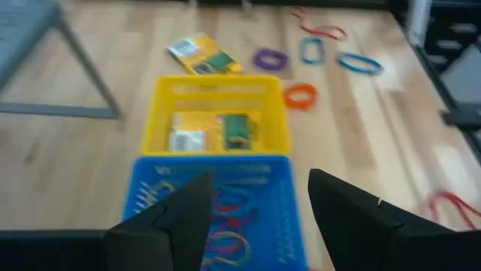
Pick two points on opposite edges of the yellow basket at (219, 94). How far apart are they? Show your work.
Physical size ≈ 15.0 cm
Edge pixels: (149, 115), (285, 115)
Size in the image = 285 - 149 = 136 px
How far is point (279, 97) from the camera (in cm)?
29.0
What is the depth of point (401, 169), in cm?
30.9
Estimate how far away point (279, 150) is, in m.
0.26
